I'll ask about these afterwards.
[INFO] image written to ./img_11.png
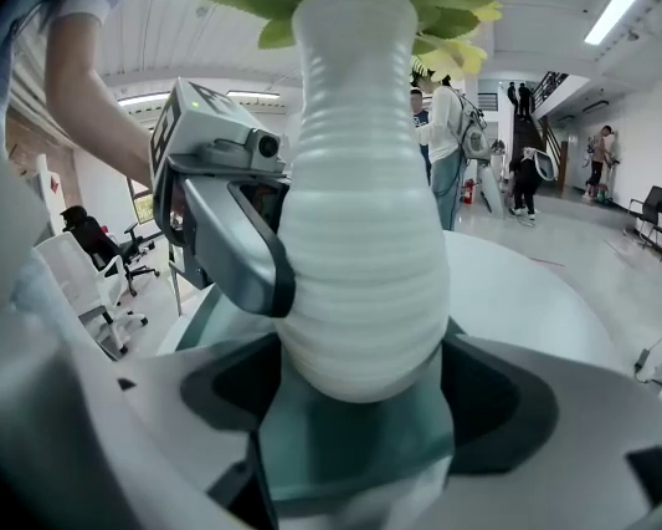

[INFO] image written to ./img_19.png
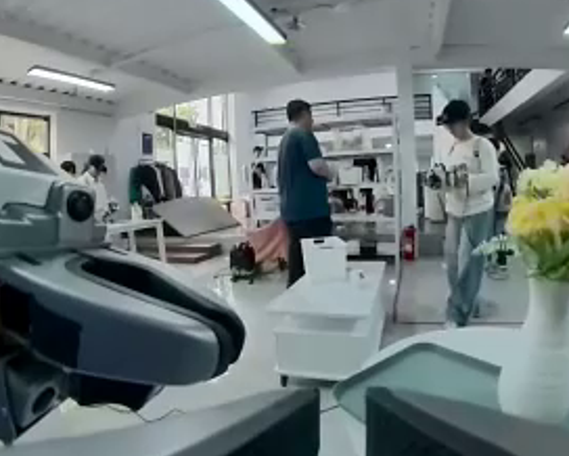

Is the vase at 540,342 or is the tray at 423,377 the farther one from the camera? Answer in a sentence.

The tray is deeper.

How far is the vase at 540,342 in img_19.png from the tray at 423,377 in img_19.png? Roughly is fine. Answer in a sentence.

I get 0.23 m.

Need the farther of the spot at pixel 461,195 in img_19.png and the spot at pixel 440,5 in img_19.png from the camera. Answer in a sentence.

It would be the spot at pixel 440,5 in img_19.png.

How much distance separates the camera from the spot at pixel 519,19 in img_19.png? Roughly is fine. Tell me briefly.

2.54 m.

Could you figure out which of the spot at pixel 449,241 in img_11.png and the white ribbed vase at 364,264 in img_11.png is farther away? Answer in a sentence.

The spot at pixel 449,241 in img_11.png is further away.

